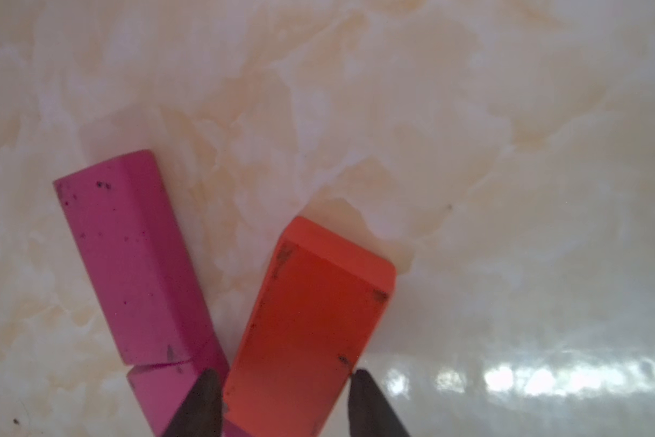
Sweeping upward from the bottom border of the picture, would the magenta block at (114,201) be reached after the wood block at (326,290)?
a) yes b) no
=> a
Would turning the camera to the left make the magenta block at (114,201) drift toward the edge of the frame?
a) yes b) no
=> b
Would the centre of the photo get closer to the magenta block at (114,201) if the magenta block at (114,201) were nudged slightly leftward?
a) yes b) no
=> b
